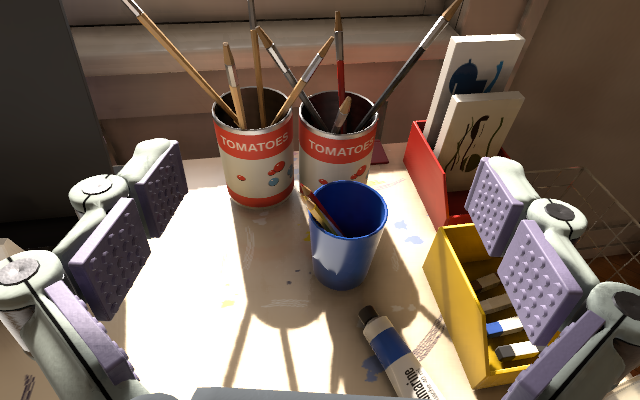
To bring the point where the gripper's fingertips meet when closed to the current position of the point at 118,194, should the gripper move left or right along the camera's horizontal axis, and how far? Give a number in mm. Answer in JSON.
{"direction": "left", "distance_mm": 59}

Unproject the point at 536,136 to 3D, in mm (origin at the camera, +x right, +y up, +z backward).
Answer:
(521, 153, -906)

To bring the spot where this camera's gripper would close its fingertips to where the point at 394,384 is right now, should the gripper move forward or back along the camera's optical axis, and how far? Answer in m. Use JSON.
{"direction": "forward", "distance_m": 0.211}

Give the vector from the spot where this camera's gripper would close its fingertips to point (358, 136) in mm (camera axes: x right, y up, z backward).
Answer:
(40, 61, -280)

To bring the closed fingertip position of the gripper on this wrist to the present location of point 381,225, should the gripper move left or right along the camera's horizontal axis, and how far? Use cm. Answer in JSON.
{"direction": "right", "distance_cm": 5.6}

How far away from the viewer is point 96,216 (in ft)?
0.32

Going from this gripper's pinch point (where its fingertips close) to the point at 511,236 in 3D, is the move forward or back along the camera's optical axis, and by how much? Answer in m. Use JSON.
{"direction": "back", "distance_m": 0.021}

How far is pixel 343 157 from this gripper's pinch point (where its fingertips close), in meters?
0.30

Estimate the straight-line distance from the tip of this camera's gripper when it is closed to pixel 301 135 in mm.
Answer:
316

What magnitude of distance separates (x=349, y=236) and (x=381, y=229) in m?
0.10

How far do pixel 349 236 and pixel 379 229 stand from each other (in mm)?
103

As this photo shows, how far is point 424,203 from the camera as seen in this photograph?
519 mm

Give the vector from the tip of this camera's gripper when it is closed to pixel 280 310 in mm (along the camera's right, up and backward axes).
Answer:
(-46, -130, -270)

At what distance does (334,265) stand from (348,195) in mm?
78

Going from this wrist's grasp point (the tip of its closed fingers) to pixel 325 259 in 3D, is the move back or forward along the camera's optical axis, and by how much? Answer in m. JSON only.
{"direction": "forward", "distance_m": 0.247}

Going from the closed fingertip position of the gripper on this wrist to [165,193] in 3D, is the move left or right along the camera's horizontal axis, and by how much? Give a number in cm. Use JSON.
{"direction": "left", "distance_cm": 5.4}

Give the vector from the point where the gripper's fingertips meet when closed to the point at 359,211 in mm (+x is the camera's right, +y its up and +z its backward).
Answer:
(41, -23, -282)

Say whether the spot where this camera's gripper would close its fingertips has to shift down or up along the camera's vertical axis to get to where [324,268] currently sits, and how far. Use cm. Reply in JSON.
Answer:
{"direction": "down", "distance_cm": 8.3}

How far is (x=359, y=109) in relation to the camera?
48.1 cm

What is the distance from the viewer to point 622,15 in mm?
706
